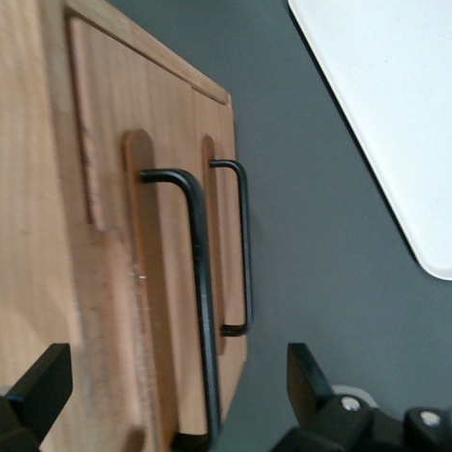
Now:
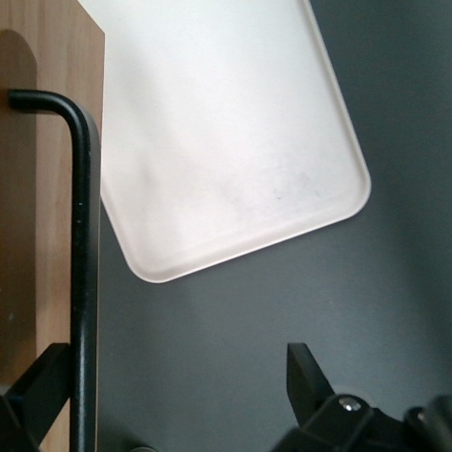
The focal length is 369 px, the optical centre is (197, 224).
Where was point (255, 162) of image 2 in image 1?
out of view
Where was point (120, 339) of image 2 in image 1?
[405, 338]
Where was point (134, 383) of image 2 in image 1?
[422, 381]
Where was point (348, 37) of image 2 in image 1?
out of view
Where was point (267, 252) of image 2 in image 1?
out of view
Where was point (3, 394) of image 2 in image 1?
on the gripper
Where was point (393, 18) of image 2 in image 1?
out of view
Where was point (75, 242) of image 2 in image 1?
moved
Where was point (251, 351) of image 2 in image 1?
out of view
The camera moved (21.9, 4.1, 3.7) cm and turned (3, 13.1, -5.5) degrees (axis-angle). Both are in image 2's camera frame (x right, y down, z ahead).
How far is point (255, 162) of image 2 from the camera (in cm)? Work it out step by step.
In image 1: out of view, so can't triangulate
Depth by eye ≈ 39.5 cm
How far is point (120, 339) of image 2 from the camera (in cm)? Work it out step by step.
In image 1: (405, 338)
Lens distortion: small
Corrected for the turn = (405, 338) rotated by (-3, -13.1, 5.5) degrees = (296, 362)
Disparity in x = 296 - 120 = 176 px
Pixels from centre = 296 - 197 = 99 px
Depth = (focal length · move right - pixels from centre · move ahead) / disparity = (369 · 21.9 - 99 · 3.7) / 176 = (8081.1 - 366.3) / 176 = 7714.8 / 176 = 43.8 cm
